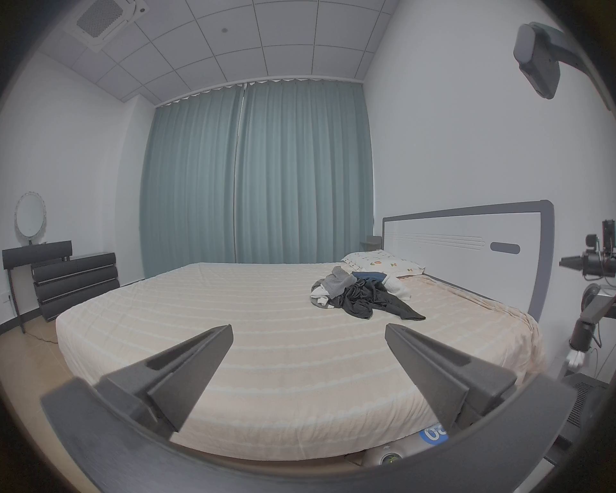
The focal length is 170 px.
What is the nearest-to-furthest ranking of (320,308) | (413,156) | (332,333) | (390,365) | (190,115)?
(390,365)
(332,333)
(320,308)
(413,156)
(190,115)

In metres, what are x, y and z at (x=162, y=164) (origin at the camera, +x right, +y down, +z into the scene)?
(-2.080, -1.180, 1.765)

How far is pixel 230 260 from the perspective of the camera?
1937 mm

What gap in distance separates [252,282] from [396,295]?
2.712 ft

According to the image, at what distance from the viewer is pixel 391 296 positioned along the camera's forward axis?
0.68 m

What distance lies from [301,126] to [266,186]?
35.38 inches

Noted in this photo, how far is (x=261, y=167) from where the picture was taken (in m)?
1.84

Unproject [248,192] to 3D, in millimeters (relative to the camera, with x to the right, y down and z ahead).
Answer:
(-708, -642, 1870)

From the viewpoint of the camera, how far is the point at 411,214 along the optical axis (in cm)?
115.3

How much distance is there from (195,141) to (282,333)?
8.432ft

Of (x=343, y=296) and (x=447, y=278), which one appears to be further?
(x=447, y=278)

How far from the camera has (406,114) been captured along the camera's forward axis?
1.05 meters

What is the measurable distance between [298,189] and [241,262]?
1.11m

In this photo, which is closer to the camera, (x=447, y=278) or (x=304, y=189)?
(x=447, y=278)

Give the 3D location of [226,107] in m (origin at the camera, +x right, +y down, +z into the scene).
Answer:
(-1.106, -1.906, 1.730)

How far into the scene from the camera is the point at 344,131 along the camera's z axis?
6.018ft

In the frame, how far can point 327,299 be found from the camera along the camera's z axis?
2.246 ft

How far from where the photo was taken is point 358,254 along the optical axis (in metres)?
1.49

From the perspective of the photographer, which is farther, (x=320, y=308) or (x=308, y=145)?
(x=308, y=145)

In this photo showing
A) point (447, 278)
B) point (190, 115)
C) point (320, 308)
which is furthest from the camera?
point (190, 115)

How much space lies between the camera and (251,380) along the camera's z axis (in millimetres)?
302

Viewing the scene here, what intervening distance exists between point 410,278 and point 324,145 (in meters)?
1.75

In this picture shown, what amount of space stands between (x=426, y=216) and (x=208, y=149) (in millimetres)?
2490
